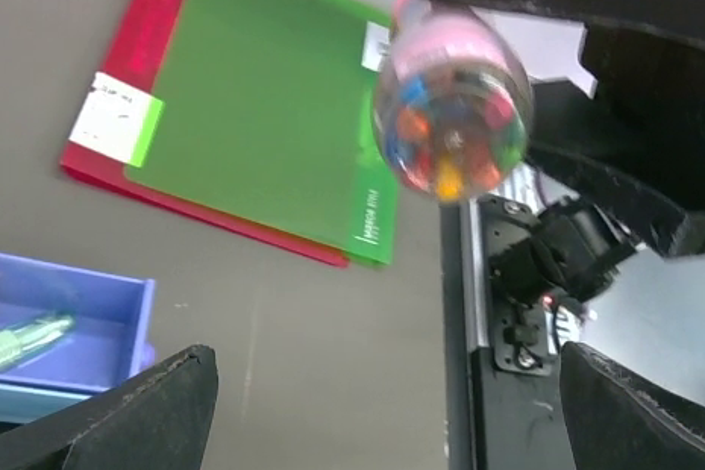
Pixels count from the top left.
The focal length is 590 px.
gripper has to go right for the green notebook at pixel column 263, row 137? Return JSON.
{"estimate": false}
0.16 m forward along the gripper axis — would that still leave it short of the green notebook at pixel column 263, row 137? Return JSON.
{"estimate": true}
